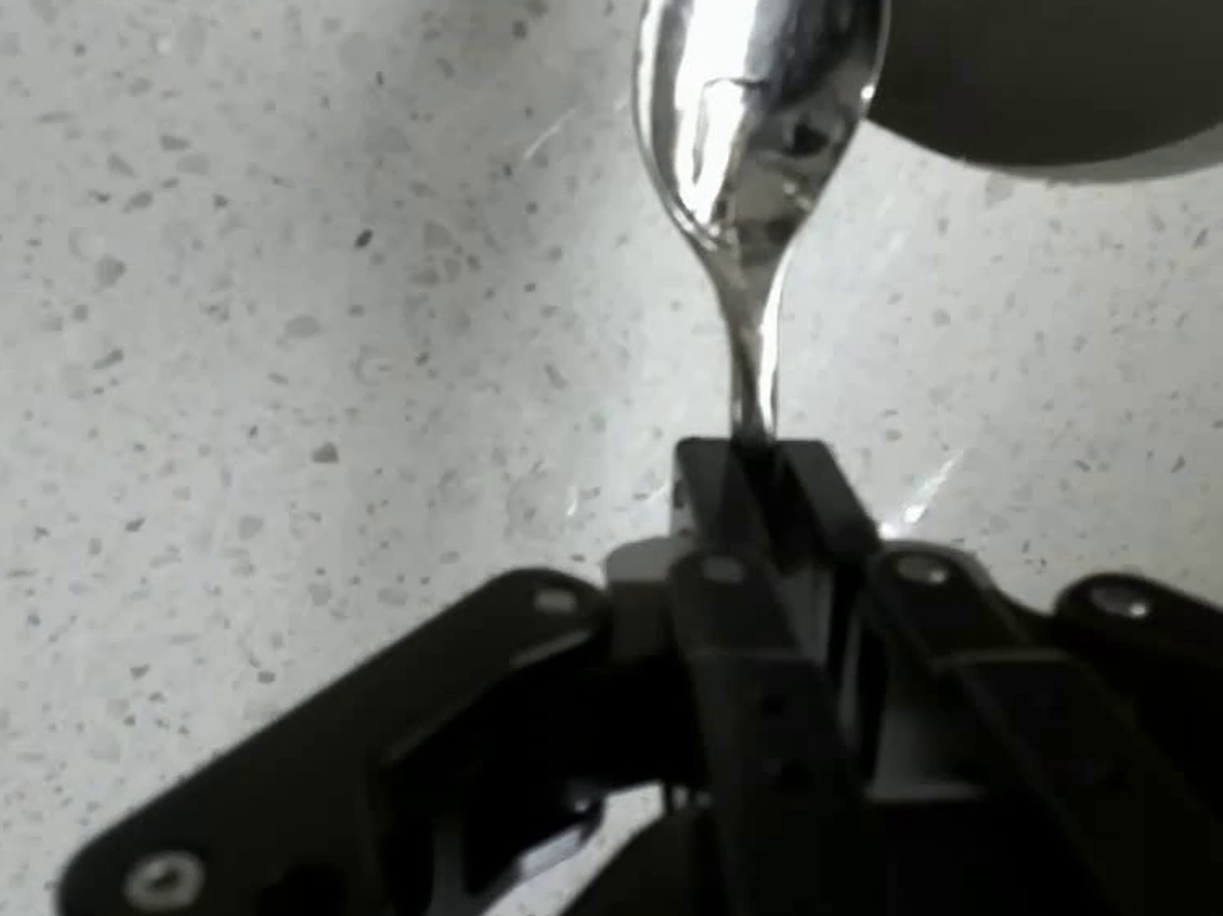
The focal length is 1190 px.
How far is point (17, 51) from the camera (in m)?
0.159
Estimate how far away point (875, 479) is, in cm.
21.6
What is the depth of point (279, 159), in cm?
17.2
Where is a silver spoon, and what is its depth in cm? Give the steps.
Location: (764, 8)
Edge pixels: (634, 95), (840, 153)
Size in the image = √((840 - 634)² + (153 - 95)²) = 214 px
Physical size ≈ 2.9 cm
Depth = focal length × physical size / size in the image = 1190 × 2.9 / 214 = 16.1 cm
